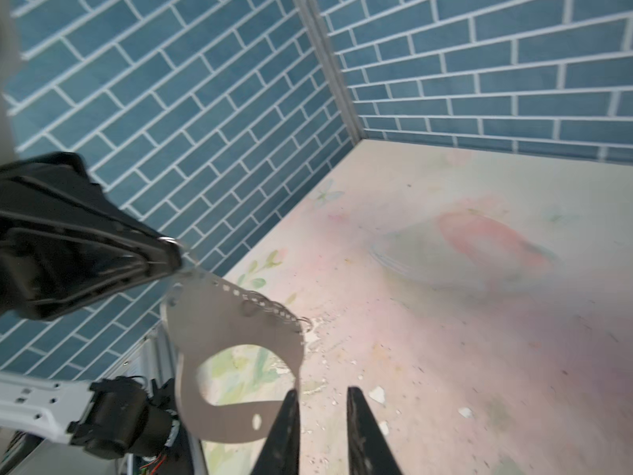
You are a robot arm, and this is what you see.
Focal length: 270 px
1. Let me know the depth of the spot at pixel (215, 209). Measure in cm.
69.3cm
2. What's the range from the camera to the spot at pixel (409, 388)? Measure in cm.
32.5cm
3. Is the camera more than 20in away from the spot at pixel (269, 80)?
yes
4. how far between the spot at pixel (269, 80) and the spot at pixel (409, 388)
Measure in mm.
678mm
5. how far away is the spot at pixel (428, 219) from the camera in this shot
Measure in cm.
48.6cm
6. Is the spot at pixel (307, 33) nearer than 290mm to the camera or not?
no
